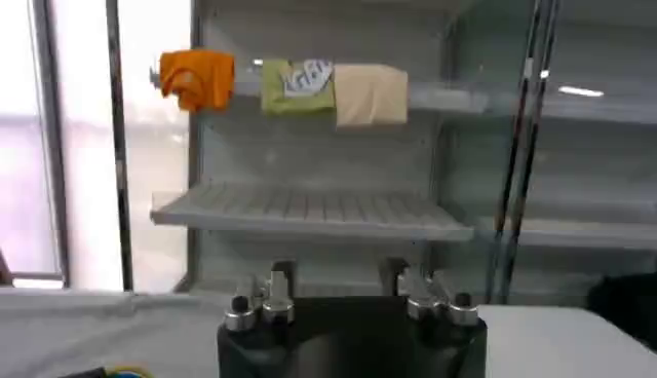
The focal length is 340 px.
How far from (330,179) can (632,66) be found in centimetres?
121.4

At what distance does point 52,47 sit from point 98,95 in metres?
0.25

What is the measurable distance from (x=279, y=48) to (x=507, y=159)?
0.86 metres

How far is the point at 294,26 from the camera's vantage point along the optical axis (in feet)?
3.99

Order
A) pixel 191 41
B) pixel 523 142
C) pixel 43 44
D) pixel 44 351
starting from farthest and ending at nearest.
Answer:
pixel 43 44 → pixel 191 41 → pixel 523 142 → pixel 44 351

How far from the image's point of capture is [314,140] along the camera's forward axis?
50.09 inches

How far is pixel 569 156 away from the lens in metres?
1.32

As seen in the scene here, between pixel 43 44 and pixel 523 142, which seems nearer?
pixel 523 142

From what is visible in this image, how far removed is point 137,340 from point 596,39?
1.63 metres

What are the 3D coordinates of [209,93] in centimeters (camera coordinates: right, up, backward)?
(-30.9, 25.6, -85.3)

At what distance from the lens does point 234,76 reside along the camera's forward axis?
88.0 cm

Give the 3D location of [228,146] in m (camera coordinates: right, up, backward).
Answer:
(-0.389, 0.184, -1.269)

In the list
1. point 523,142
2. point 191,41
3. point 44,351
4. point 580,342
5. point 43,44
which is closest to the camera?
point 44,351

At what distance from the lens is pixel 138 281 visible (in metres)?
0.99

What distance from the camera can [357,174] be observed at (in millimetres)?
1303

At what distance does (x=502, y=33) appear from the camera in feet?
2.92

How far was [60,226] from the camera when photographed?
154.3 centimetres

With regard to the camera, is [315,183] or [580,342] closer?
[580,342]

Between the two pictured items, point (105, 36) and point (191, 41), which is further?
point (105, 36)

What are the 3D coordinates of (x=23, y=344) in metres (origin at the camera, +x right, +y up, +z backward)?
(-0.277, -0.133, -0.302)

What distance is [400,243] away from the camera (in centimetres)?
131.2

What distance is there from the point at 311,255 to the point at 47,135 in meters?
1.27

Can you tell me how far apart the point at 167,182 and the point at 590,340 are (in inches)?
42.21
